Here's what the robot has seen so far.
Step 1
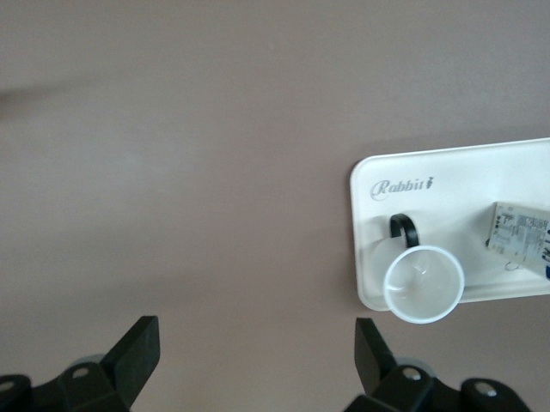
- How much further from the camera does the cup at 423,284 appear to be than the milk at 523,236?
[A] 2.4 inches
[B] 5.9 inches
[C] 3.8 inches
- A
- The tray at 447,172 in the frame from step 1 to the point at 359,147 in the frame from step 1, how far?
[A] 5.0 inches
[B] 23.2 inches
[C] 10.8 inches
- A
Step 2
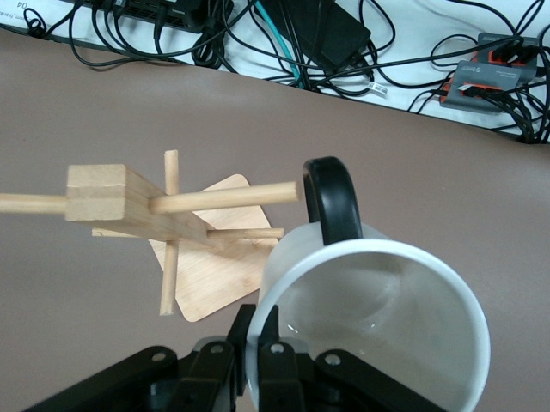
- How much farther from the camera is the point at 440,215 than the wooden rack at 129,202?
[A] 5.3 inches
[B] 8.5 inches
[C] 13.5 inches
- C
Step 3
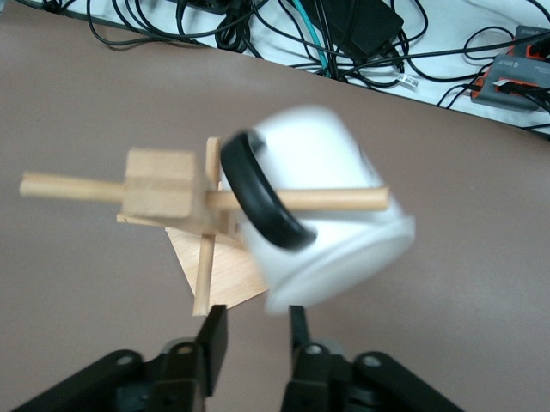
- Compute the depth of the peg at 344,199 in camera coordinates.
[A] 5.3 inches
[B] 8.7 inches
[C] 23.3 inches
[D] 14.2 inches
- A
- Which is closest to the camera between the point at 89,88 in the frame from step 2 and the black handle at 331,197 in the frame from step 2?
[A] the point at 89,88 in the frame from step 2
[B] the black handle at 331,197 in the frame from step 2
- B
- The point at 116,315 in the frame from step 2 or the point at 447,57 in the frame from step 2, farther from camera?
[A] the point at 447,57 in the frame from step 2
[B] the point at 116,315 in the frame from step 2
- A
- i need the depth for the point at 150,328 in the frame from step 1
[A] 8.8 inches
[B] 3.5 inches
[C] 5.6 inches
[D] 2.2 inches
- C
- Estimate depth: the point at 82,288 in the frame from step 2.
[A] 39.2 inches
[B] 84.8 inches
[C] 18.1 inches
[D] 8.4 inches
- C
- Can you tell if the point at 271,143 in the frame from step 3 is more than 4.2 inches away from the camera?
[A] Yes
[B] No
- A
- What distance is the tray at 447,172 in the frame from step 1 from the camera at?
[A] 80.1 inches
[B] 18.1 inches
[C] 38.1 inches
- B
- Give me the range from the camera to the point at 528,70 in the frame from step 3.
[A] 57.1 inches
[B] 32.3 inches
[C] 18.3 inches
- C
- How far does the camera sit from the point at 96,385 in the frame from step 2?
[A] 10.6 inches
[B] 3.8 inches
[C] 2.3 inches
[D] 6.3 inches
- B
